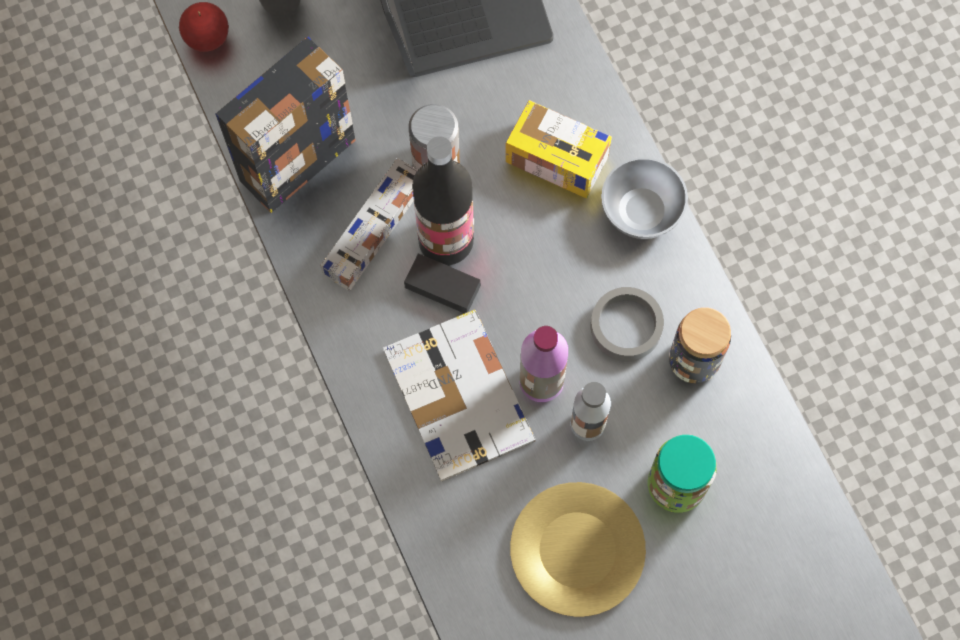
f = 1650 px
- What distance separates the box at (288, 124) from the camera?
- Depth: 2.11m.
- Nearer to camera: the spot at pixel (241, 215), or the plate at (578, 549)?
- It's the plate at (578, 549).
- Which sits further from the lens, the spot at pixel (77, 612) or the spot at pixel (462, 493)?
- My answer is the spot at pixel (77, 612).
